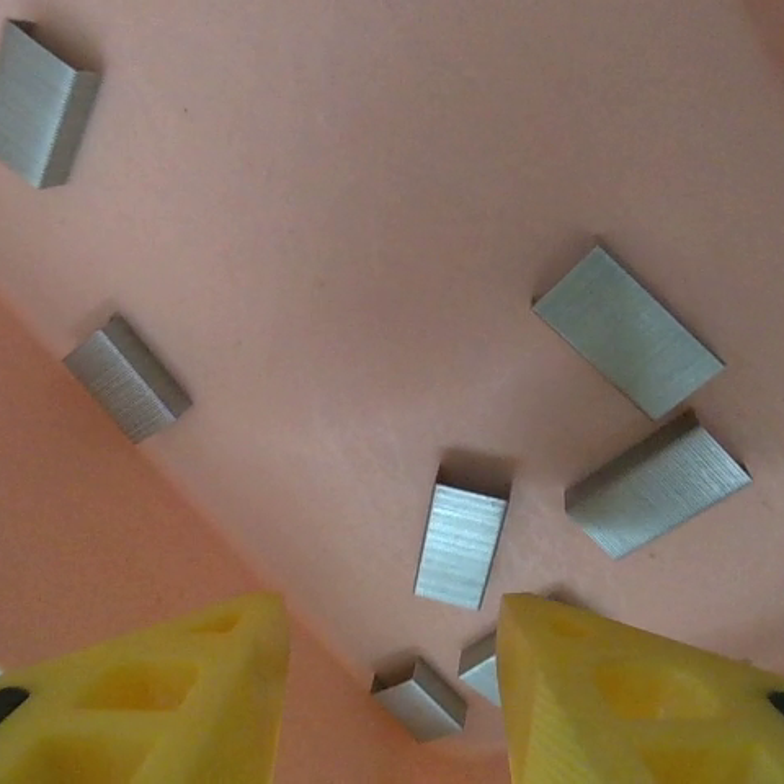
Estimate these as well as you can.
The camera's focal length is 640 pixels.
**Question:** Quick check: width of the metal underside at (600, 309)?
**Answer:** 12 mm

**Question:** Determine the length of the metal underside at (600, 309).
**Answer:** 25 mm

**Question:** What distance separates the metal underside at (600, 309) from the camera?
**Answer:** 90 mm

